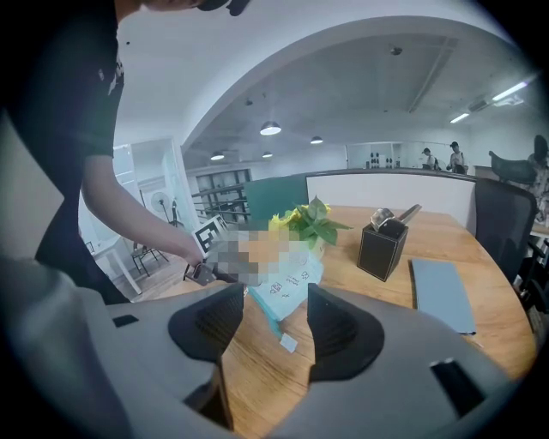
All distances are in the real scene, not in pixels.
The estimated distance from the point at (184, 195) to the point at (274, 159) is 3.8 metres.
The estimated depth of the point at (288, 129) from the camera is 4.1 metres.
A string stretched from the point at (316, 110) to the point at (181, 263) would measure 5.0 metres.
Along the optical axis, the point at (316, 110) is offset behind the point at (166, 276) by 1.5 metres.
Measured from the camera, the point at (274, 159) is 5.1 metres away.
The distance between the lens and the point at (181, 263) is 1.8 metres.
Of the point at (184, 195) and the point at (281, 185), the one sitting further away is the point at (184, 195).
